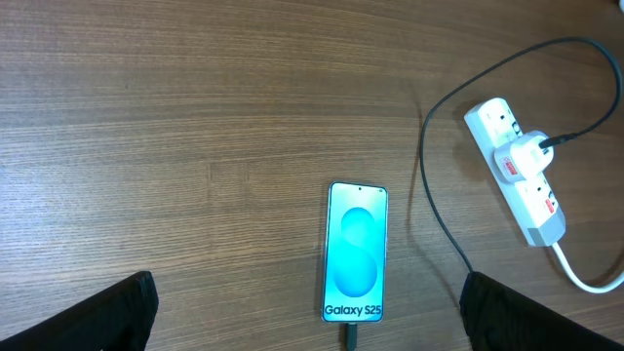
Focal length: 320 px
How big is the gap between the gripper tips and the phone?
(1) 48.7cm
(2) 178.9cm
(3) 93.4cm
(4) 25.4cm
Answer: (4) 25.4cm
